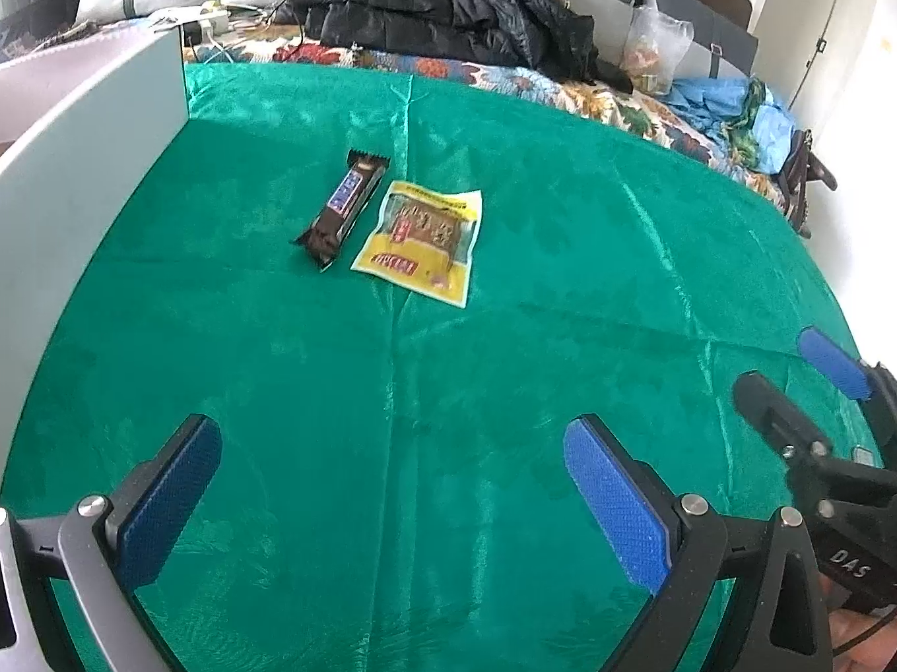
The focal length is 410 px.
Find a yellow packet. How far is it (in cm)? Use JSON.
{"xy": [419, 246], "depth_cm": 24.6}
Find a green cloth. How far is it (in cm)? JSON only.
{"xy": [390, 535], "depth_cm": 15.1}
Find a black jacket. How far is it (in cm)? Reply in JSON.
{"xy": [496, 17], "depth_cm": 70.6}
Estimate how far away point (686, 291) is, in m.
0.27
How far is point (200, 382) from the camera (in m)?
0.18
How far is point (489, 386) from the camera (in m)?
0.20
